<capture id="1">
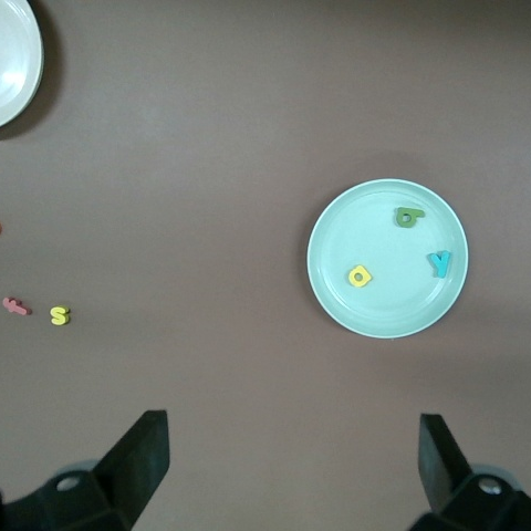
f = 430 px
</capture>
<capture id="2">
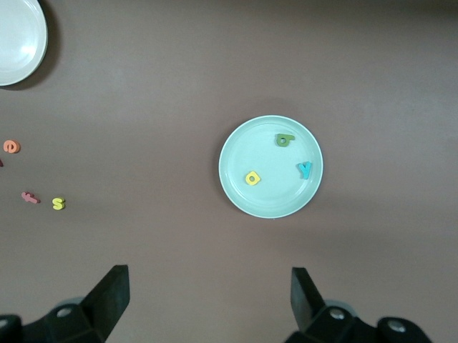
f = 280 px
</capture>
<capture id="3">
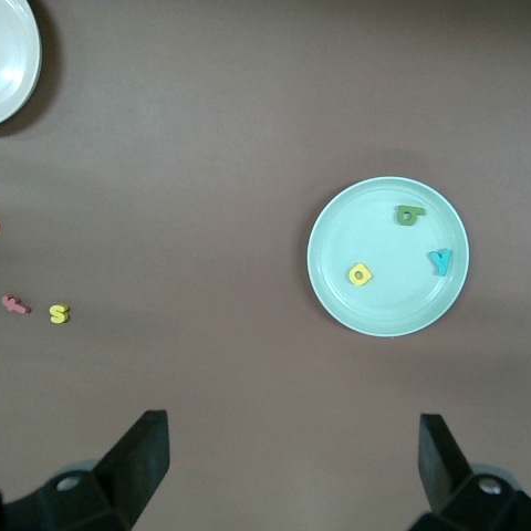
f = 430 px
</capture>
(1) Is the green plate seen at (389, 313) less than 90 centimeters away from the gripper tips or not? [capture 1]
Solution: Yes.
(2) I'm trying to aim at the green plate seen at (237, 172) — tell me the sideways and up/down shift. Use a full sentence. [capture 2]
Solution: Aiming the tool tip at the green plate seen at (237, 172) without moving forward requires 2.7 centimeters right and 1.5 centimeters up.
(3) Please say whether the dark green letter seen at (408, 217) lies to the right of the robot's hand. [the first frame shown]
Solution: Yes.
